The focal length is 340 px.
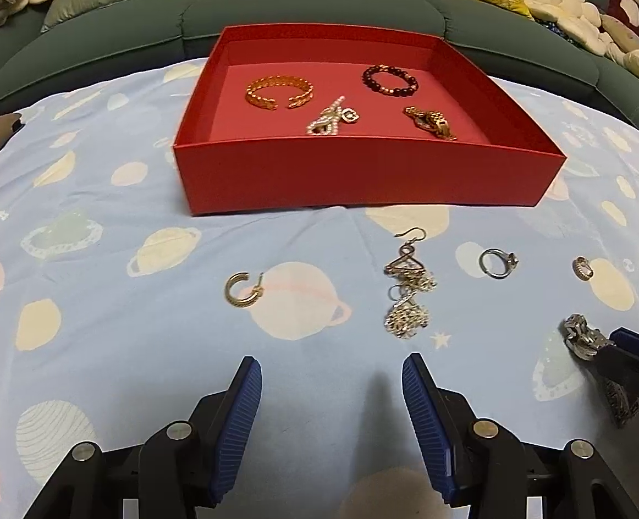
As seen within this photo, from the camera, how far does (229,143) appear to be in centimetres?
15.3

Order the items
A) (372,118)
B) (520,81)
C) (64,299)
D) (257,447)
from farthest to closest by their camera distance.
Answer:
(520,81) > (372,118) > (64,299) > (257,447)

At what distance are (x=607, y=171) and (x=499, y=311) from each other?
294 millimetres

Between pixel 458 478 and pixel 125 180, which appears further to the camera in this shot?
pixel 125 180

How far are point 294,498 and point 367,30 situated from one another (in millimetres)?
405

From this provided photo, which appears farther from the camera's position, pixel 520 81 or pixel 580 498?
pixel 520 81

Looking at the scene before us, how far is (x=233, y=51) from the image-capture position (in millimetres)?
314

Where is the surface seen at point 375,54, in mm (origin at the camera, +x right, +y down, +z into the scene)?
(61, -236, 335)

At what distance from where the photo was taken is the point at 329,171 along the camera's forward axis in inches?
6.97

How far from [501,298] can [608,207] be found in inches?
7.88

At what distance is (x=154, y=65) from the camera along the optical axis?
2.401ft

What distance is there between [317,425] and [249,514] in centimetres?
4.8

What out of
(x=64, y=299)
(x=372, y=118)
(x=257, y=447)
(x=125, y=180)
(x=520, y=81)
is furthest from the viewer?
(x=520, y=81)

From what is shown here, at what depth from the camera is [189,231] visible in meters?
0.186

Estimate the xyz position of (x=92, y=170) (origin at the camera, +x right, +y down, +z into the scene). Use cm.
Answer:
(-17.8, -7.2, 21.9)

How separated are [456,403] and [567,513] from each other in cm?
4.7

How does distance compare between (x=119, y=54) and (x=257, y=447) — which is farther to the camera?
(x=119, y=54)

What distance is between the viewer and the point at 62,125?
265 millimetres

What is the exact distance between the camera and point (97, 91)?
31.0cm

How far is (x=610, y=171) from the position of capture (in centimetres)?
28.2

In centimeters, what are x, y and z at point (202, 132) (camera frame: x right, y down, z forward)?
(-8.1, -8.8, 21.4)

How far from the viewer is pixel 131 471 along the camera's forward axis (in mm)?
63

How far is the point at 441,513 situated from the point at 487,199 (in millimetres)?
188
